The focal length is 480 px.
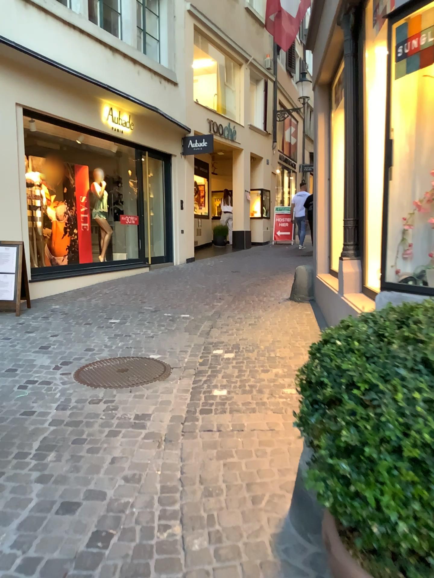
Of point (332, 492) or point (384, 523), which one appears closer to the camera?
point (384, 523)

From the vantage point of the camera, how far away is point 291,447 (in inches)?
97.5

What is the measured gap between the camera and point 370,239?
3.69 meters

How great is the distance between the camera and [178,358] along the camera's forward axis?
4.00m

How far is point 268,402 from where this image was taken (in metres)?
3.07

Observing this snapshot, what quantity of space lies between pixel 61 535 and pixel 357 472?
1438mm

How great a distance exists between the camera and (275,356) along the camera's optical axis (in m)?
3.97

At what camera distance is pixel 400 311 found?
116cm

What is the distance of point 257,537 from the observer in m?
1.80

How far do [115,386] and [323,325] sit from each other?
2.37m

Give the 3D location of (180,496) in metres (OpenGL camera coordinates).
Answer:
(-0.15, -0.93, -2.09)

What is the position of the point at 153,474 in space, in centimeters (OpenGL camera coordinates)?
(-29, -90, -226)

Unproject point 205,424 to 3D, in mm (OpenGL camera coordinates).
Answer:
(-60, -821, -2783)

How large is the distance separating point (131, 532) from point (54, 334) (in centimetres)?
309

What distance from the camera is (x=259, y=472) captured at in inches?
88.8

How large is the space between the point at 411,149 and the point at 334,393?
3.93 feet

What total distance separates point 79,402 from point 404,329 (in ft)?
8.23

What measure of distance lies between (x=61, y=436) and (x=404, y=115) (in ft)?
7.49

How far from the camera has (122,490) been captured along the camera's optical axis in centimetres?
213
